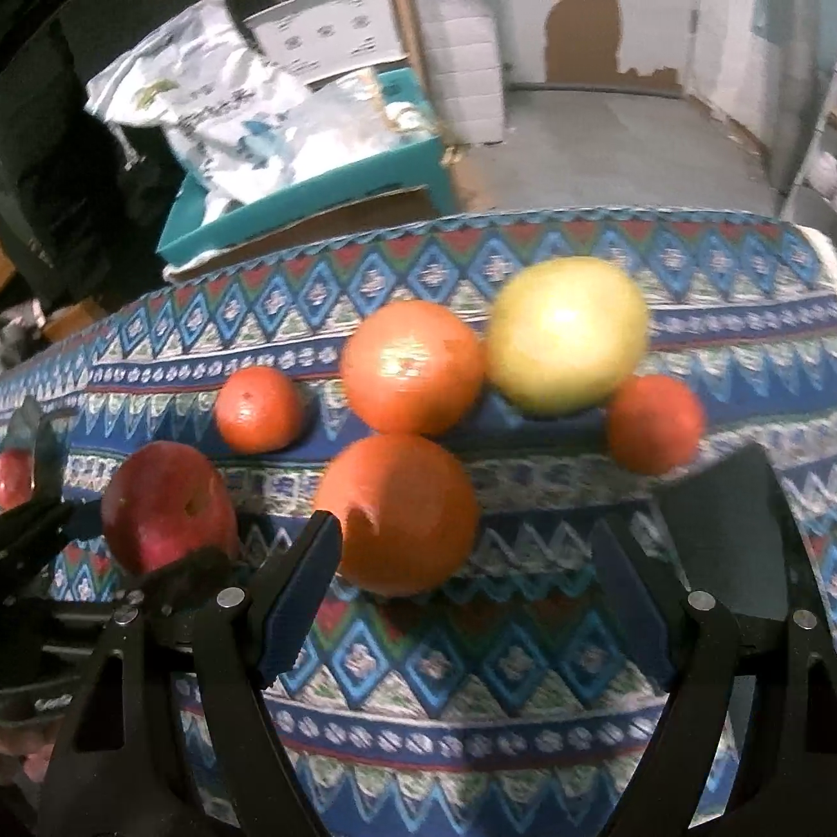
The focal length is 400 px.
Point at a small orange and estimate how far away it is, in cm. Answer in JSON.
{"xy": [653, 425], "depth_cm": 15.1}
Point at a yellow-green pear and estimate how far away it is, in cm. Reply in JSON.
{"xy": [566, 335], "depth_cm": 15.0}
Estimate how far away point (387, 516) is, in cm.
13.7
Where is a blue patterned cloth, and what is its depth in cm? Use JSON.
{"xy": [483, 696], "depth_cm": 14.8}
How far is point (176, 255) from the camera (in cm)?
34.7
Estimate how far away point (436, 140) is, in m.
0.33
